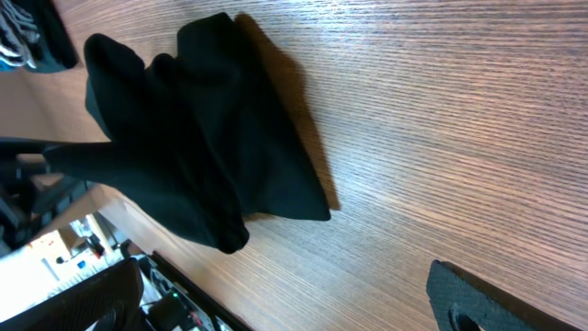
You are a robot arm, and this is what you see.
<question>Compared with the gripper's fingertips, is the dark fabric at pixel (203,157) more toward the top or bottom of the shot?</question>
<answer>top</answer>
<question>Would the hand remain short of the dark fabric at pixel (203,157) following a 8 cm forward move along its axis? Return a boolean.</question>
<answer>true</answer>
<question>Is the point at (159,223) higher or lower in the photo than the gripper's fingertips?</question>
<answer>higher</answer>
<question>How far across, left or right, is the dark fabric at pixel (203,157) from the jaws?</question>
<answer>6.5 cm left</answer>
